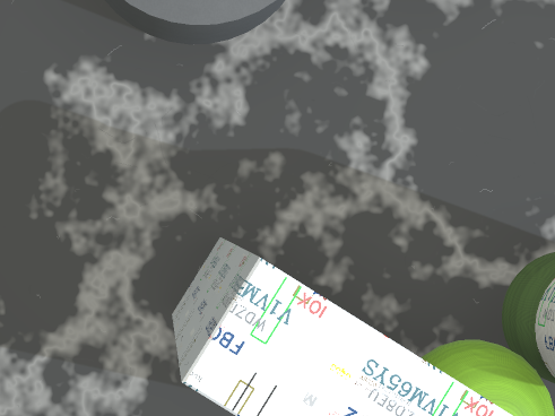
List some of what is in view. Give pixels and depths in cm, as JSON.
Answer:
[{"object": "box", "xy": [339, 387], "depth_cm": 27.7}]

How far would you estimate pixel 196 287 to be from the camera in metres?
0.41

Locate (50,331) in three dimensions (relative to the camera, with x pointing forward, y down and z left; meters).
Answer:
(0.435, 0.055, 0.101)

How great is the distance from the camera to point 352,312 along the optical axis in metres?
0.45

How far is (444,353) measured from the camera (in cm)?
41.9

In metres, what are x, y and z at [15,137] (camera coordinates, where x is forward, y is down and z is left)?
(0.433, -0.031, 0.116)

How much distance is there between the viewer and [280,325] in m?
0.28

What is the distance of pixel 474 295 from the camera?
45.8cm

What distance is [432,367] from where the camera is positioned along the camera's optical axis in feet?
0.92

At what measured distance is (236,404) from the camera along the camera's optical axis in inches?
10.79

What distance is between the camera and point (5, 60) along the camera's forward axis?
0.43 m
